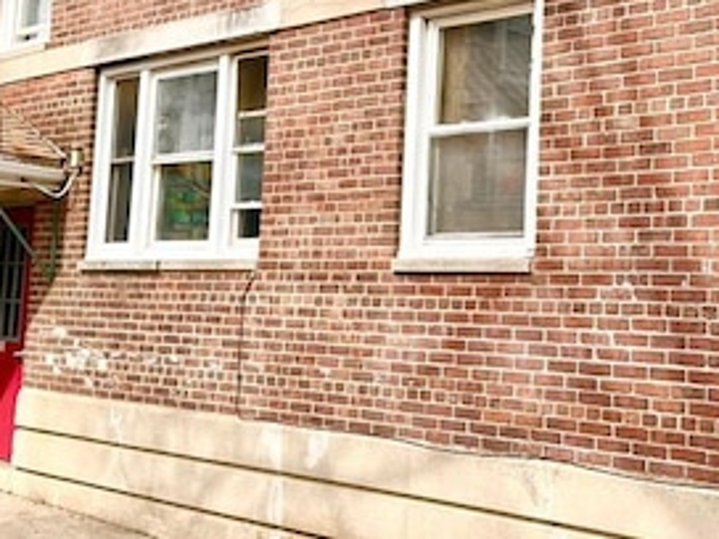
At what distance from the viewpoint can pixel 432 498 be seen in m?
7.25

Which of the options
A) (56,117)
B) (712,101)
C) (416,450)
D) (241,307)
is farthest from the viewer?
(56,117)

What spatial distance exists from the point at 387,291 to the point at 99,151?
3933mm

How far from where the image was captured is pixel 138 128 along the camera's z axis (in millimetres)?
10297

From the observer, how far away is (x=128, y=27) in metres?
10.4

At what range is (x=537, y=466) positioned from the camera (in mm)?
6627

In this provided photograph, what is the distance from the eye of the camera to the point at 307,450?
26.8 feet

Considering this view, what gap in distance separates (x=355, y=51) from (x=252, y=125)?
1.45m

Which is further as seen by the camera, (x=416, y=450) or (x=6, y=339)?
(x=6, y=339)

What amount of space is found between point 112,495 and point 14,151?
2.95 metres

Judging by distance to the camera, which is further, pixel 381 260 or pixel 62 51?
pixel 62 51

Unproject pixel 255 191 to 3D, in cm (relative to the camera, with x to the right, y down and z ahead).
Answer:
(-76, -59, 922)

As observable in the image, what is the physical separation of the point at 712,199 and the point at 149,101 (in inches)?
221

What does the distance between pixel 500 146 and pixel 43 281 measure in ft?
17.1

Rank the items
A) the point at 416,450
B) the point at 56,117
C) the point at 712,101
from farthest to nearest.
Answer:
the point at 56,117
the point at 416,450
the point at 712,101

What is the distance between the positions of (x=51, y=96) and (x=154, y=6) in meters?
1.70

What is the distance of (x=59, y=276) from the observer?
10.9 m

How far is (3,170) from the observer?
10.2 m

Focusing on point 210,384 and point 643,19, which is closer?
point 643,19

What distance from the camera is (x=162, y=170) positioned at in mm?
10135

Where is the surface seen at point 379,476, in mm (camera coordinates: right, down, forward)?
(136, 1265, 7625)

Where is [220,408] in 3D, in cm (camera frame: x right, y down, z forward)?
(-96, 98, 900)

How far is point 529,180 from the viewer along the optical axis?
693 centimetres
